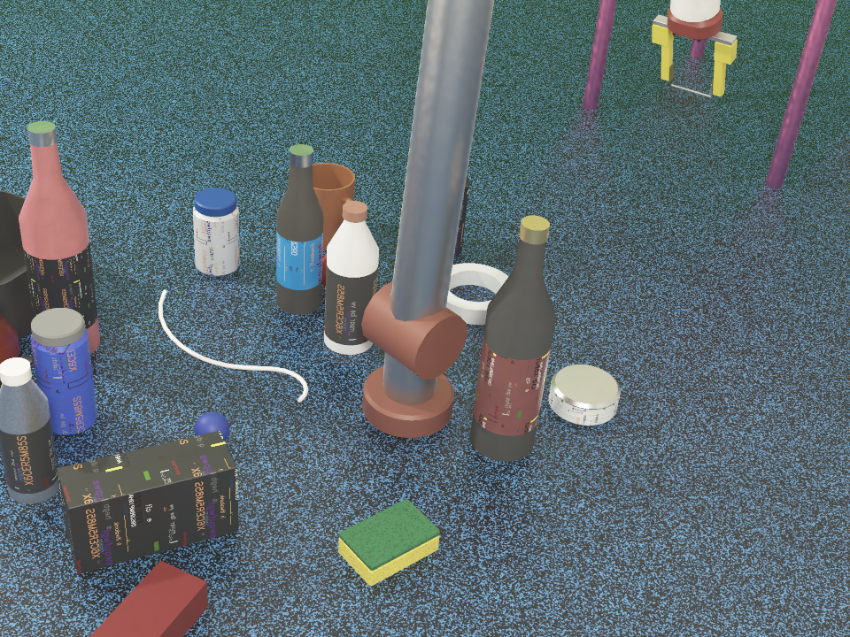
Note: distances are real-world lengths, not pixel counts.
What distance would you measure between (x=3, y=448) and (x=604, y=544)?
2.101 ft

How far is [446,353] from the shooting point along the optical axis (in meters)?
1.325

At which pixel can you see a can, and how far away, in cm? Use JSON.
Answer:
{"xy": [584, 395], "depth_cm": 140.4}

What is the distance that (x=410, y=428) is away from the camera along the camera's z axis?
4.444 ft

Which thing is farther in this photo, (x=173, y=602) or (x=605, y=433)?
(x=605, y=433)

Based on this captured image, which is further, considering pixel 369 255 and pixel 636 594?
pixel 369 255

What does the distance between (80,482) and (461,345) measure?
0.450m

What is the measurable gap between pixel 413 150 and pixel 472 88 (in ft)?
0.304

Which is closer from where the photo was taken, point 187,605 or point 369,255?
point 187,605

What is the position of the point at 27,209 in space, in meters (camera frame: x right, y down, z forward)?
(-0.455, -0.125, 1.328)

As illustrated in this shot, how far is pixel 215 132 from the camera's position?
195.2 centimetres

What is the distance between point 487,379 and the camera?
1.296 metres

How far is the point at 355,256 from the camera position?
1.406 metres

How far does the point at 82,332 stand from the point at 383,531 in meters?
0.394

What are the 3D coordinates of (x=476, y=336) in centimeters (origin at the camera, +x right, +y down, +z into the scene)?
(6.9, 2.4, 154.2)

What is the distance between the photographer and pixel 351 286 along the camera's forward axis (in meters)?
1.426

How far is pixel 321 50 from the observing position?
2.259 meters

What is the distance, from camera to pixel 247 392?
1.413 meters
